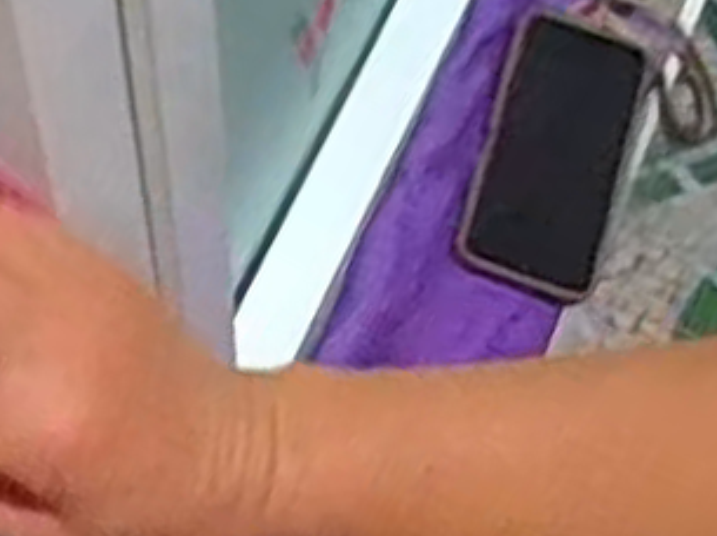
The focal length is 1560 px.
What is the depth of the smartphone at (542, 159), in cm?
88.3
